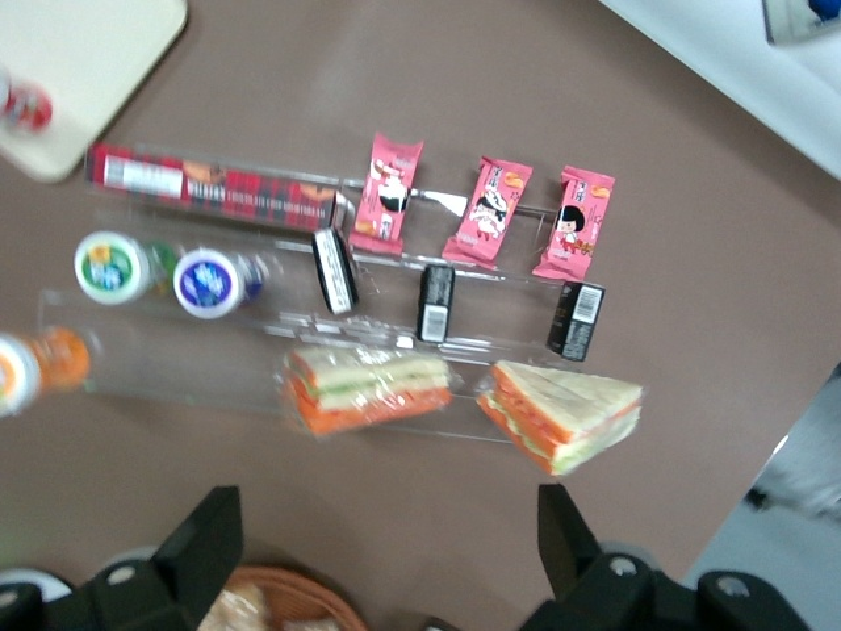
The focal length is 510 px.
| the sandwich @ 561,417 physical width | 132 millimeters |
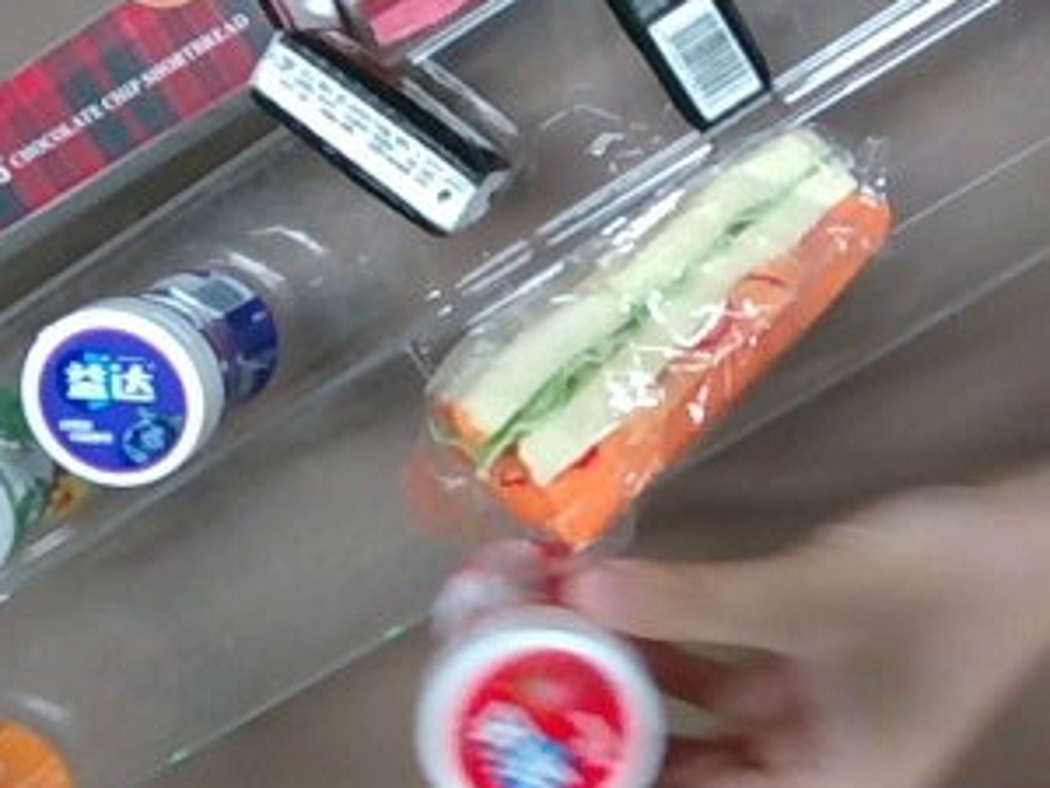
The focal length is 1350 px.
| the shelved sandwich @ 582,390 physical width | 50 millimeters |
